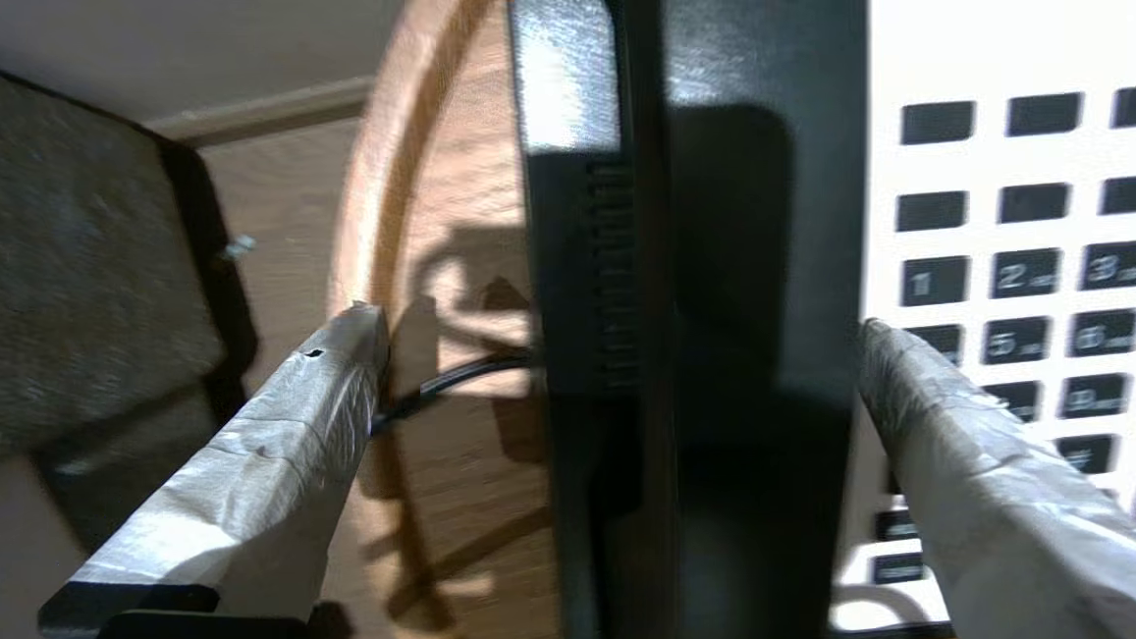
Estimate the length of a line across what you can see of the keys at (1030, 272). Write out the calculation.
Real size ~ 1.4 cm
Edge pixels: (993, 276), (1057, 270)
Size in pixels = sqrt((1057 - 993)**2 + (276 - 270)**2) = 64 px
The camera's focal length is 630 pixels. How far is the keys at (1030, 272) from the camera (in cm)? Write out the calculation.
Distance = focal length * real size / size in pixels = 630 * 1.4 / 64 = 13.8 cm
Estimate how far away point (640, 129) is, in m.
0.118
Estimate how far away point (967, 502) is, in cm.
9.3
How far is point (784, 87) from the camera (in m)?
0.113
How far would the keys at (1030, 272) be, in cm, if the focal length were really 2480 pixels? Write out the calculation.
Distance = focal length * real size / size in pixels = 2480 * 1.4 / 64 = 54.2 cm
